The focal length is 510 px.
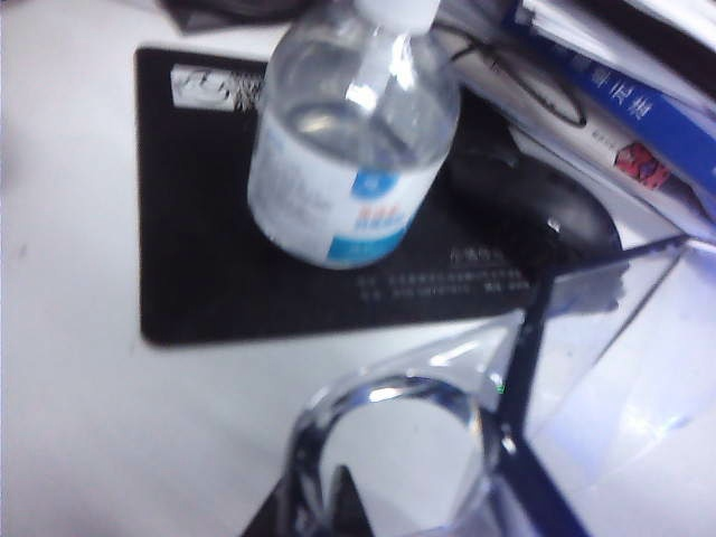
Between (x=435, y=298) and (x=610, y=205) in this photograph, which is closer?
(x=435, y=298)

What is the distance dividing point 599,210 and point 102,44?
0.986 ft

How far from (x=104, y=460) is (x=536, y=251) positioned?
0.730 ft

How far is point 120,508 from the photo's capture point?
0.162m

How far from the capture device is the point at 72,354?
18.6cm

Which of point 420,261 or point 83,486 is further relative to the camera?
point 420,261

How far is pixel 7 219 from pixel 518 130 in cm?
32.5

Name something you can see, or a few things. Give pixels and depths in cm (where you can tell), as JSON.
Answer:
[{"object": "dark mouse", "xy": [537, 201], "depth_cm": 27.6}, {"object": "pump bottle", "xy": [352, 134], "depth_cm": 18.5}, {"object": "curved clear handle", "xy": [386, 430]}]

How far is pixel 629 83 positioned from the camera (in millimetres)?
325

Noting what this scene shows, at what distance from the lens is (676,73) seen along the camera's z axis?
0.314m

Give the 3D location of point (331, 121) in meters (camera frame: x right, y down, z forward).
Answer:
(-0.013, -0.054, 0.186)

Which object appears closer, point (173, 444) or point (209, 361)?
point (173, 444)

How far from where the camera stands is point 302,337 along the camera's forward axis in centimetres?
21.8

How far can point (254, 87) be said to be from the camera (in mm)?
312

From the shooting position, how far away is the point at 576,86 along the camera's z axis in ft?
1.156

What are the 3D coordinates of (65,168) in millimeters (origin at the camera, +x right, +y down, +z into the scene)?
(-139, -47, 236)

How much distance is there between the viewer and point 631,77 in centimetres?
32.3
